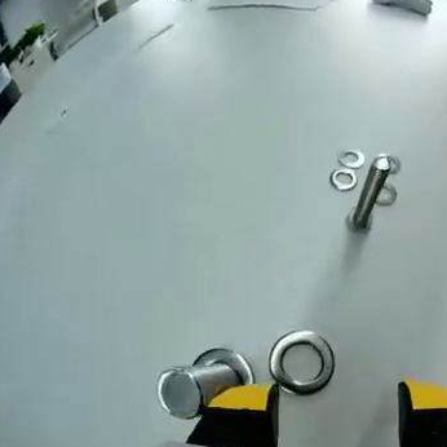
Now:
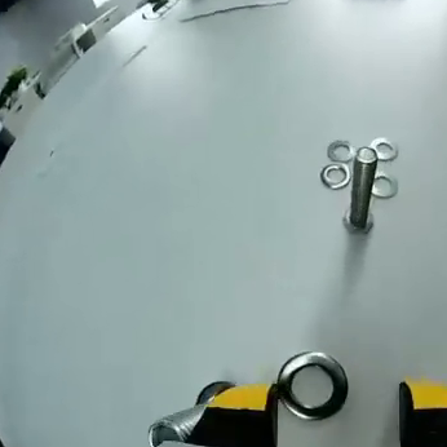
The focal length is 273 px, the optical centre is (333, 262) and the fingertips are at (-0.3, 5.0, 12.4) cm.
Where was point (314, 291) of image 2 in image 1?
[313, 277]
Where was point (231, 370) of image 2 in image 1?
[229, 341]
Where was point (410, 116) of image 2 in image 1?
[417, 134]
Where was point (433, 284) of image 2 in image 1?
[419, 286]
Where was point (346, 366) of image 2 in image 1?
[335, 348]
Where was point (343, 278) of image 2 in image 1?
[340, 269]
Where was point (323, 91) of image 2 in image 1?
[340, 101]
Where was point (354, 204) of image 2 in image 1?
[359, 206]
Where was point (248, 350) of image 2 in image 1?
[245, 326]
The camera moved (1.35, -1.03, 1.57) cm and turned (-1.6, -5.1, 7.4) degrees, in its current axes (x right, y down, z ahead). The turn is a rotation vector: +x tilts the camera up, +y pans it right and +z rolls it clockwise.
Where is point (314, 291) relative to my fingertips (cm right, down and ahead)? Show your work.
In image 1: (313, 277)
Lens distortion: small
With the camera's turn undone = (313, 277) rotated by (1.6, 5.1, -7.4) degrees = (339, 270)
Shift in x = 339 - 314 = 25 px
Pixels from centre = 339 - 333 = 6 px
Depth = (focal length * move right - pixels from centre * move ahead) / shift = (273 * 1.35 - 6 * 1.57) / 25 = (368.55 - 9.42) / 25 = 359.13 / 25 = 14.4 cm
Right of the camera = (x - centre x) * depth / focal length = (314 - 333) * 14.4 / 273 = -1.0 cm
Down from the camera = (y - centre y) * depth / focal length = (291 - 262) * 14.4 / 273 = 1.5 cm
Offset = (right, down, depth) - fingertips = (-1.0, 1.5, 14.4) - (-0.3, 5.0, 12.4) = (-0.7, -3.5, 2.0) cm
Is that point where the fingertips would close? no
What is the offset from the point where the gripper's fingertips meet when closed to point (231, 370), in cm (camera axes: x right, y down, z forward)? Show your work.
In image 1: (229, 341)
Lens distortion: significant, but it mostly cancels in the depth
With the camera's turn undone = (229, 341) rotated by (1.6, 5.1, -7.4) degrees = (267, 341)
Shift in x = 267 - 231 = 36 px
Pixels from centre = 267 - 333 = -66 px
Depth = (focal length * move right - pixels from centre * move ahead) / shift = (273 * 1.35 - (-66) * 1.57) / 36 = (368.55 - (-103.62)) / 36 = 472.17 / 36 = 13.1 cm
Right of the camera: about -5.5 cm
Down from the camera: about 5.8 cm
Offset = (right, down, depth) - fingertips = (-5.5, 5.8, 13.1) - (-0.3, 5.0, 12.4) = (-5.2, 0.8, 0.7) cm
Is that point where the fingertips would close? no
